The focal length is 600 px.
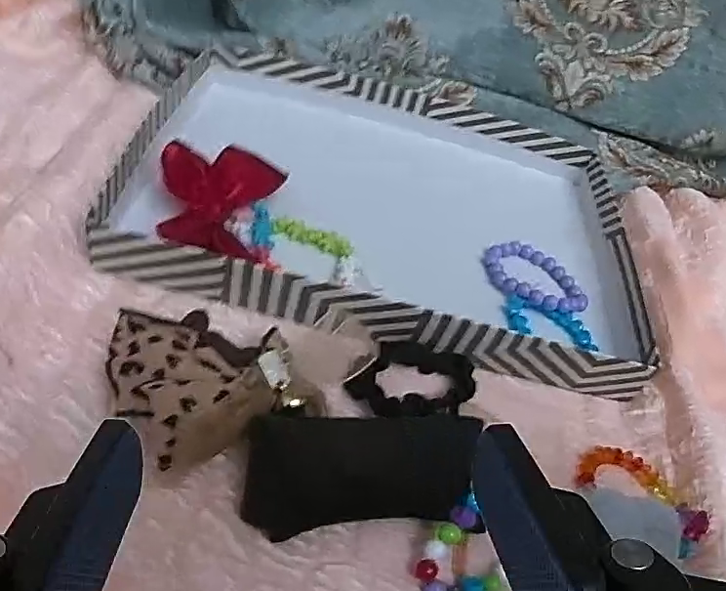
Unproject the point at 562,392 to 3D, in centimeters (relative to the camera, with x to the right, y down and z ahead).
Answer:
(11.6, 5.5, 33.2)

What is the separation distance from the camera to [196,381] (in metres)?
0.228

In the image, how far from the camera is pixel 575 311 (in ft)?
1.212

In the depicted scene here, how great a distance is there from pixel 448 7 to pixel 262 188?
271 mm

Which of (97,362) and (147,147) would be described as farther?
(147,147)

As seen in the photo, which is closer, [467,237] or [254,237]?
[254,237]

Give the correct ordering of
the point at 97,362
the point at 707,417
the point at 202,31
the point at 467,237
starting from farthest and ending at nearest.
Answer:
1. the point at 202,31
2. the point at 467,237
3. the point at 707,417
4. the point at 97,362

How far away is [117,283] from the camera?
30.4cm

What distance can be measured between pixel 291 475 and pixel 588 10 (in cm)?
49.0

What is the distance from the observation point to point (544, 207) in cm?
45.3

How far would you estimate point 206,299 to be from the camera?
0.311 metres

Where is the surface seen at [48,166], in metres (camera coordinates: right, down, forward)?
(-0.199, -0.083, 0.340)

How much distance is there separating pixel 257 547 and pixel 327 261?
0.178 metres

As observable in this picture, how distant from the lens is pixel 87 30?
444 mm

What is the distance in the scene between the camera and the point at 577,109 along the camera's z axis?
52.5cm

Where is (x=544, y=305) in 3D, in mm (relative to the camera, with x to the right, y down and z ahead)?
(112, 6, 361)

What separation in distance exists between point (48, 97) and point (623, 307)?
0.447 metres

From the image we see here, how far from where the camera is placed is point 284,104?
0.457 metres

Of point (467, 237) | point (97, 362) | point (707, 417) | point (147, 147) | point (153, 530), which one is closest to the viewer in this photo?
point (153, 530)

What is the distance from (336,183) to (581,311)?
0.185 meters

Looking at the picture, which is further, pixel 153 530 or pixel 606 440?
pixel 606 440

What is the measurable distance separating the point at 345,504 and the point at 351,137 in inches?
11.74

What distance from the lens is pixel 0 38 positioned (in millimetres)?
436
